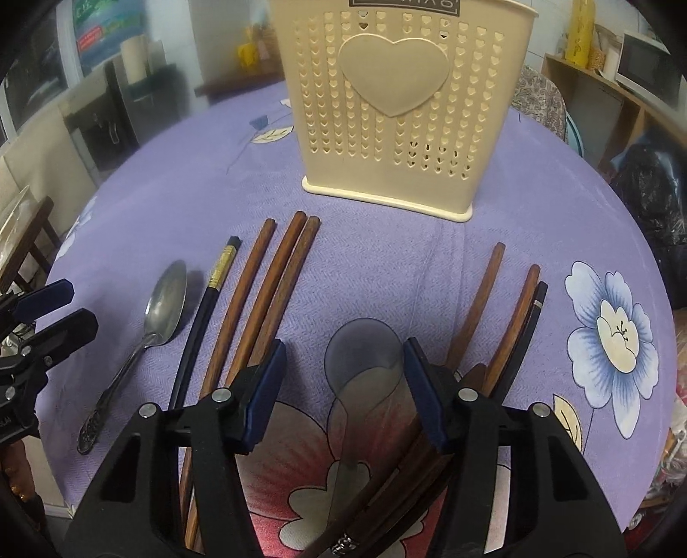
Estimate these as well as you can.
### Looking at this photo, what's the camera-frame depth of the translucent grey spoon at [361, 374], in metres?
0.119m

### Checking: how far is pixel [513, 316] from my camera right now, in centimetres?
12.8cm

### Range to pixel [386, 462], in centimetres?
9.4cm

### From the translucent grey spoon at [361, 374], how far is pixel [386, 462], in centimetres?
4.5cm

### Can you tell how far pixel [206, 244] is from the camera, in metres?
0.167m

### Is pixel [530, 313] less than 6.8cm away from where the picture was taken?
no

